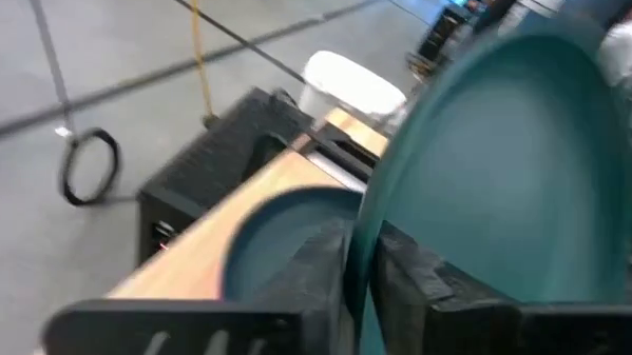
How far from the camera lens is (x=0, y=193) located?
112.8 centimetres

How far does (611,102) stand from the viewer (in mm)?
153

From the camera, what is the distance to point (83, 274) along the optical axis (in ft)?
3.46

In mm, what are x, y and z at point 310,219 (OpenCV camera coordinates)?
(-4, 32, 259)

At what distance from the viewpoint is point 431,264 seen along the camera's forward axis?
0.07 m

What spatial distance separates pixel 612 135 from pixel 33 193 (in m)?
1.50

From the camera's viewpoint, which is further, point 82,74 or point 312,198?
point 82,74

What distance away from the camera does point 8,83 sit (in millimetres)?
1416

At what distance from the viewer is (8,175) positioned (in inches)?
46.31

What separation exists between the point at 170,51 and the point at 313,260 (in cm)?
221.2

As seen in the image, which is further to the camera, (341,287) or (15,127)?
(15,127)

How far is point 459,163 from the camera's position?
0.13m

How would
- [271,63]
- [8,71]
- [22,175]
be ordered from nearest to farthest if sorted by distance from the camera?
[22,175], [8,71], [271,63]

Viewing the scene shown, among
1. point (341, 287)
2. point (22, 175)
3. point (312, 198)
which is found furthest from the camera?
point (22, 175)

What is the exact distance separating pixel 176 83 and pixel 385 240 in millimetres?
1945

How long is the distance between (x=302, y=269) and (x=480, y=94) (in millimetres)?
100

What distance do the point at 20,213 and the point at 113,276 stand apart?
37.3 cm

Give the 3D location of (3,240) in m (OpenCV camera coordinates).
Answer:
(-0.942, 0.191, 1.041)

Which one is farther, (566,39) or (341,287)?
(566,39)

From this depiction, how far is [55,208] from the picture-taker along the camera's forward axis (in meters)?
1.16

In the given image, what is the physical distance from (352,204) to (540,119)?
0.16 meters

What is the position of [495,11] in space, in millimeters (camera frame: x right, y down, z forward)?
(430, -400, 802)

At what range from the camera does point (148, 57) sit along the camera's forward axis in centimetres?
186.3
